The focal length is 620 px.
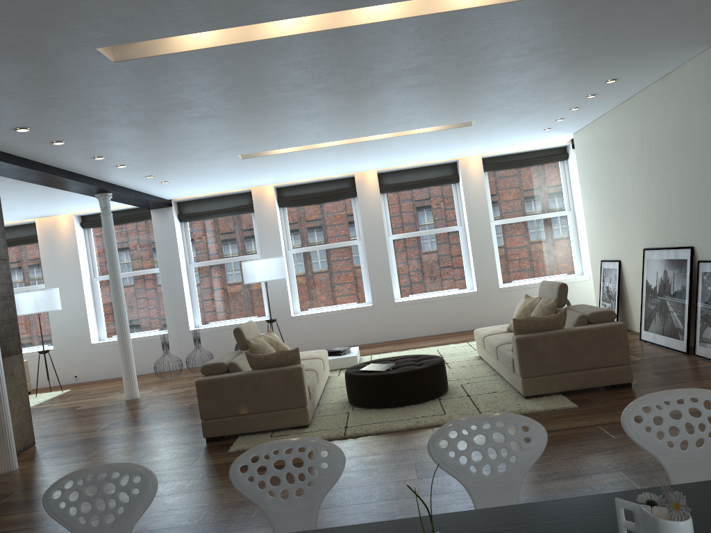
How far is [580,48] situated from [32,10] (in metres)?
4.15

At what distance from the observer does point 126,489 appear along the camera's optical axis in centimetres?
225

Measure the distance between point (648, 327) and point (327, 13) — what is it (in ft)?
18.5

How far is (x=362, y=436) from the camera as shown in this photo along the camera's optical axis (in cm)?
520

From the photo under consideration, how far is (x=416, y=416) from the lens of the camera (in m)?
5.53

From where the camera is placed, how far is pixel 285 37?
4.06 m

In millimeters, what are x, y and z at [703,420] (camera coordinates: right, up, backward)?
(1233, -547, -2180)

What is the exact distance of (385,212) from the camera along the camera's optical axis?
36.6ft

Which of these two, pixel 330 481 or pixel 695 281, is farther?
pixel 695 281

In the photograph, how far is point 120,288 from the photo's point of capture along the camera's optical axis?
8579 millimetres

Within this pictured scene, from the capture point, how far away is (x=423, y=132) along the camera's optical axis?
794 cm

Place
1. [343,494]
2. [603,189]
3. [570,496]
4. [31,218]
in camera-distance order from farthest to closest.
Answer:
[31,218] > [603,189] > [343,494] > [570,496]

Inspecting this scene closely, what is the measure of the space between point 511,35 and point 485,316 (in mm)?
6758

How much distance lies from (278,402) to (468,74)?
3.44 meters

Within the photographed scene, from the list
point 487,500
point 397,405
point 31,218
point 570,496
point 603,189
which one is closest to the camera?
point 487,500

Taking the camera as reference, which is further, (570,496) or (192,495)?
(192,495)

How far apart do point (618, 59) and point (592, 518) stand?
17.1 feet

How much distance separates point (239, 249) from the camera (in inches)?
444

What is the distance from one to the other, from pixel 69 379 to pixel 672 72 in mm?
10413

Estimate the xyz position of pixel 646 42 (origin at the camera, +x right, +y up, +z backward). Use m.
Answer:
(2.51, 1.93, -5.32)

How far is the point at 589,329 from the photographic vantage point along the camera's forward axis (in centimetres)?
554

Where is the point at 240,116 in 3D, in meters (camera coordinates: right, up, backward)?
(-1.10, 1.43, -5.88)
